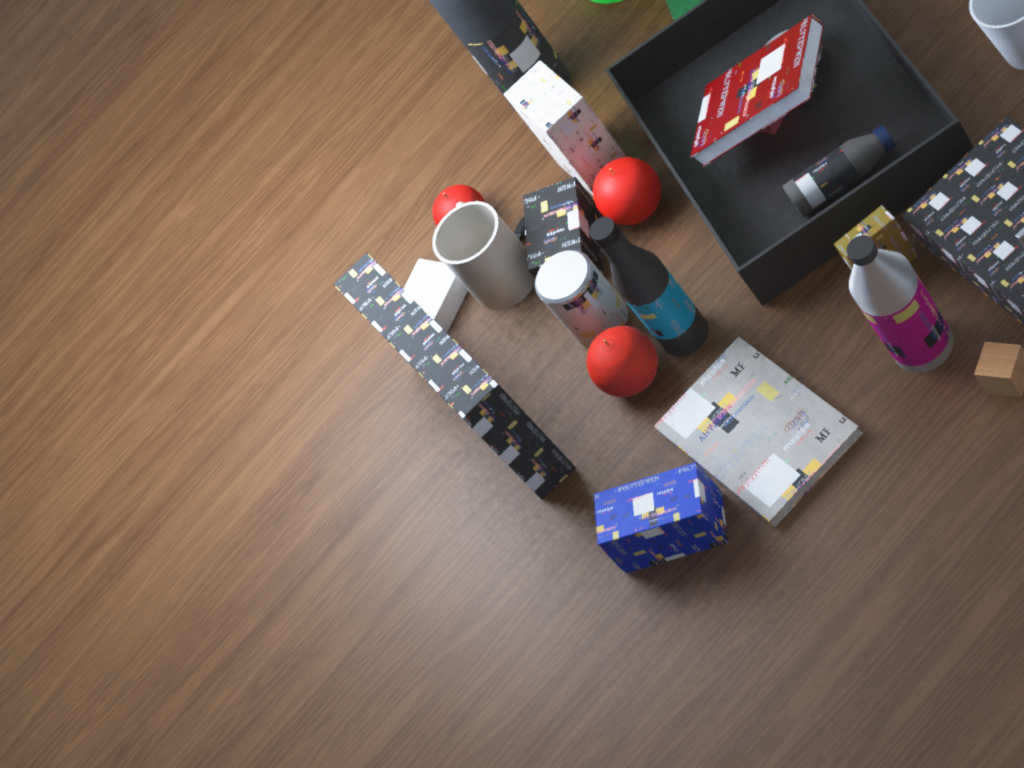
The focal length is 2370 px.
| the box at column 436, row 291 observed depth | 3.0 meters |
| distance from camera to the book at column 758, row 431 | 2.6 meters |
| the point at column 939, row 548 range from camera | 2.5 meters |
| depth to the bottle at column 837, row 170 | 2.7 meters |
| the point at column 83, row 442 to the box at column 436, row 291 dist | 0.6 meters |
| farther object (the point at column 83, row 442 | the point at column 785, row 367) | the point at column 83, row 442 |
